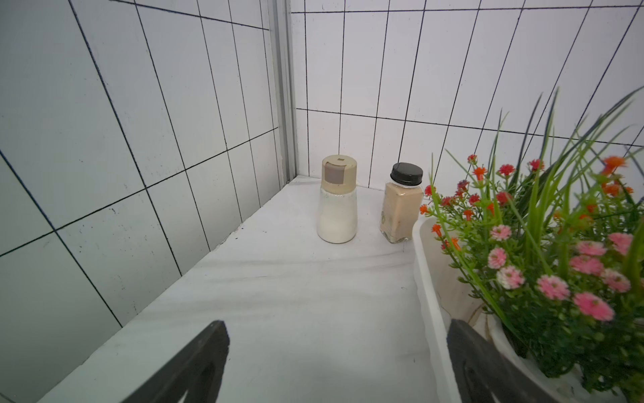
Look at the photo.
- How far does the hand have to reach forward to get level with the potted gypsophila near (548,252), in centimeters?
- Close to 3.0 centimeters.
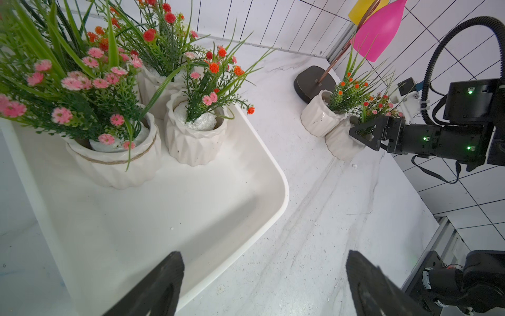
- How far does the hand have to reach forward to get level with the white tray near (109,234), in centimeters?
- Close to 9.0 centimeters.
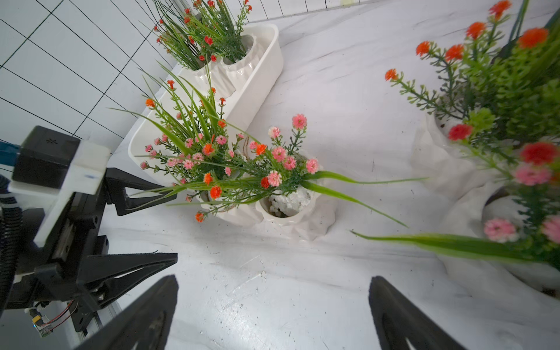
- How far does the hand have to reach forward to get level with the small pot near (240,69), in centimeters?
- Close to 35.2 centimeters.
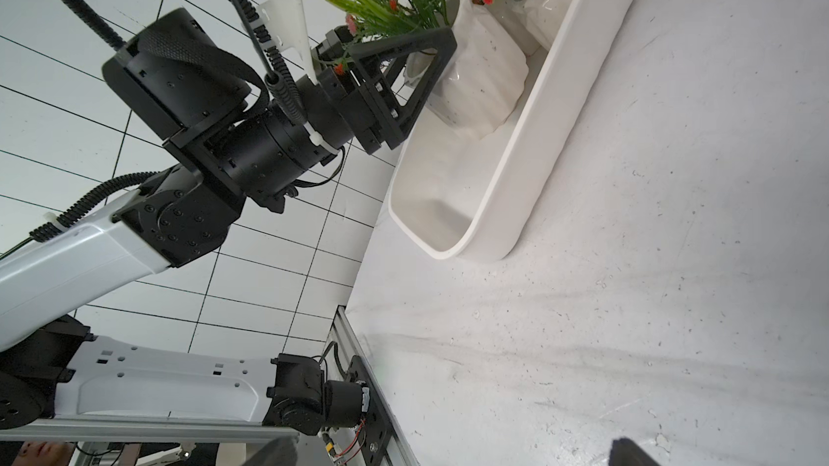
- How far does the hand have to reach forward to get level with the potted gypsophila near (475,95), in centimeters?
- Close to 25.5 centimeters.
